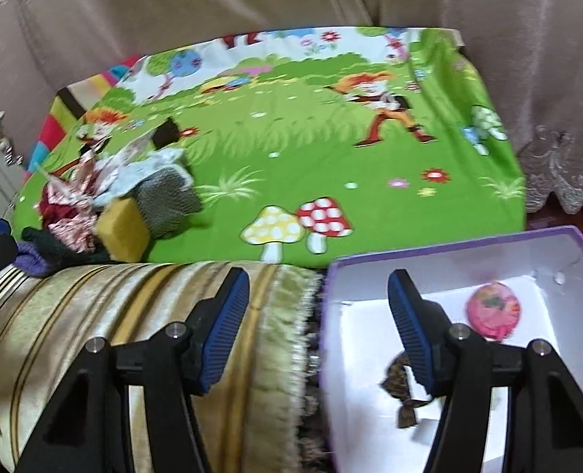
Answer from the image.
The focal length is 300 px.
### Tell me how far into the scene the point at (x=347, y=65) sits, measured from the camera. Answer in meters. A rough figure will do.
Approximately 0.55 m

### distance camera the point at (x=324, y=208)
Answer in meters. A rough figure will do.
Approximately 0.32 m

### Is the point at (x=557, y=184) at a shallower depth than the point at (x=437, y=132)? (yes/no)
No

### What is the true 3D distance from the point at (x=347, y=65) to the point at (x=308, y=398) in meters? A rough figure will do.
Approximately 0.62 m

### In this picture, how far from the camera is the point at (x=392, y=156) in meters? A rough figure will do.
Approximately 0.35 m

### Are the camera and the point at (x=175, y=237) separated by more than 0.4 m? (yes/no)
No

